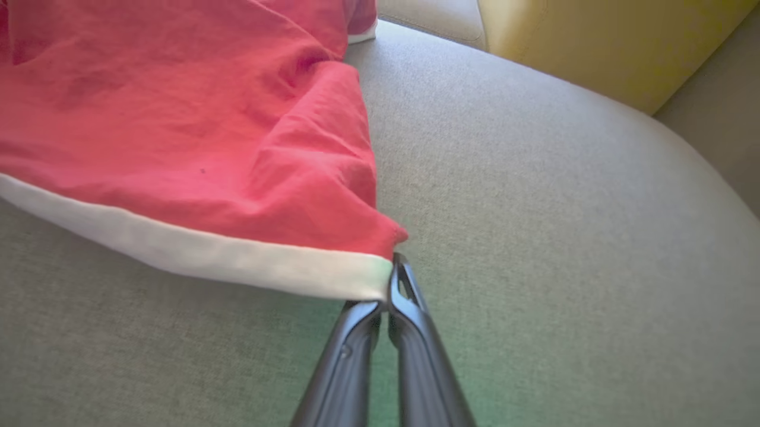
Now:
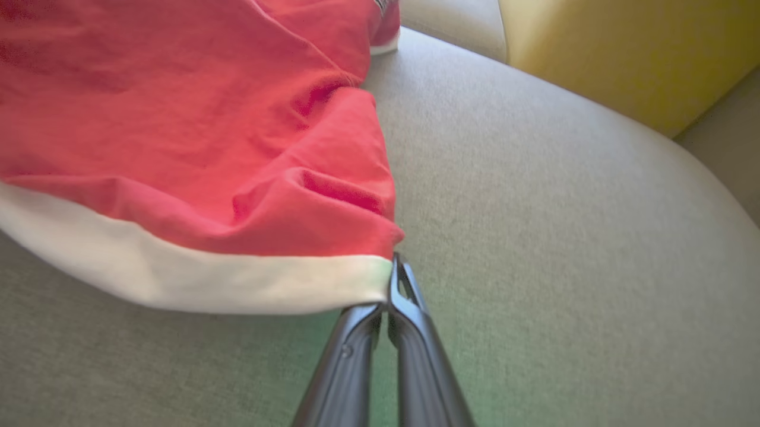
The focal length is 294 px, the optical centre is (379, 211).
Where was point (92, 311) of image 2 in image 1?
[95, 276]
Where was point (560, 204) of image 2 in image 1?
[536, 169]
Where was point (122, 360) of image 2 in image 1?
[125, 317]
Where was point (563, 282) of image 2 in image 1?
[541, 236]
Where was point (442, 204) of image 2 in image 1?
[422, 172]
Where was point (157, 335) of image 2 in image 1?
[158, 294]
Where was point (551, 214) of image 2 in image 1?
[528, 178]
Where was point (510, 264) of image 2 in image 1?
[490, 222]
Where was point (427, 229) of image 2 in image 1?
[408, 194]
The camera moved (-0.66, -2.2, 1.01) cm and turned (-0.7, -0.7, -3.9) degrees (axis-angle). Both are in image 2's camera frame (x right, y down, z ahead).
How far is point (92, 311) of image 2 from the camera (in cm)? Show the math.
Match in image 1: (95, 276)
Lens distortion: too large to triangulate
Estimated depth: about 11.1 cm
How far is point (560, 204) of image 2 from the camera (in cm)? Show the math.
Match in image 1: (536, 169)
Lens distortion: small
With the camera's turn undone = (536, 169) rotated by (0.7, 0.7, 3.9) degrees = (544, 176)
Parallax in y = 176 - 204 = -28 px
Pixels from centre = 176 - 211 = -35 px
Depth = (focal length * move down - pixels from centre * move ahead) / parallax = (294 * (-2.2) - (-35) * 1.01) / (-28) = (-646.8 - (-35.35)) / (-28) = -611.45 / (-28) = 21.8 cm
